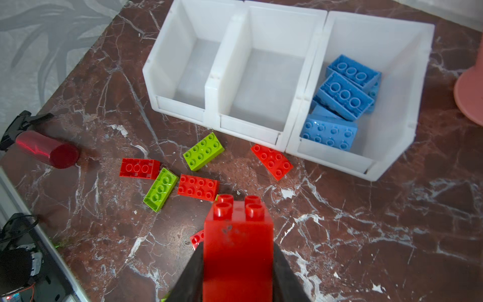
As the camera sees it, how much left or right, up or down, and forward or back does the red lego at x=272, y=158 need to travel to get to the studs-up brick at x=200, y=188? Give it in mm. 113mm left, then 44mm down, then 11mm forward
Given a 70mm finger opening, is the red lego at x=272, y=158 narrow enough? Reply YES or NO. YES
